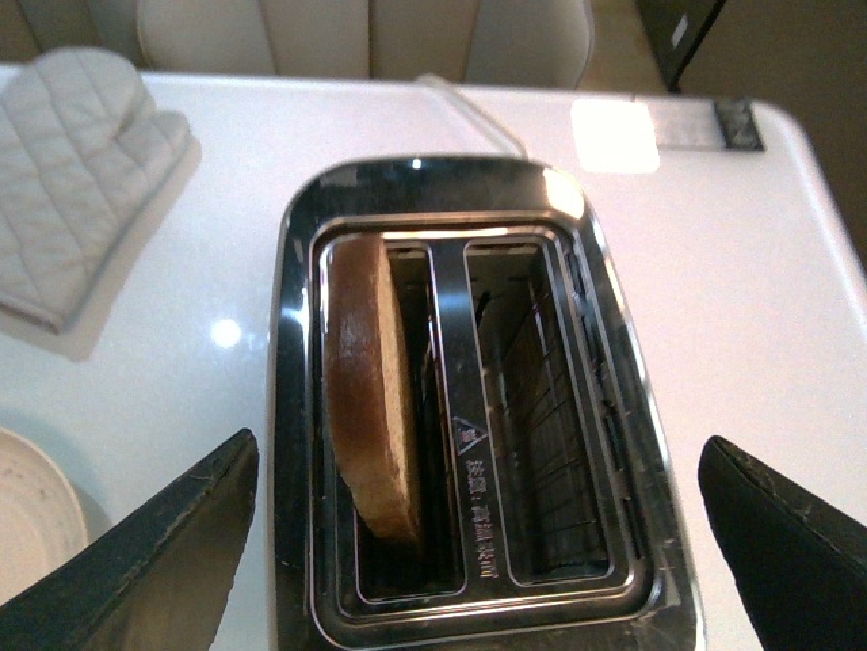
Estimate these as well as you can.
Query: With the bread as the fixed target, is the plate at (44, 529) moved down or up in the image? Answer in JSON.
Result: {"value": "up"}
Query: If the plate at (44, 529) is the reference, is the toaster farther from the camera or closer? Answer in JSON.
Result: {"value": "closer"}
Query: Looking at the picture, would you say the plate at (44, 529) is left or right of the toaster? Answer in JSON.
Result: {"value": "left"}
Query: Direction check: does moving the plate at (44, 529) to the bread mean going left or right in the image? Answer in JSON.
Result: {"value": "right"}
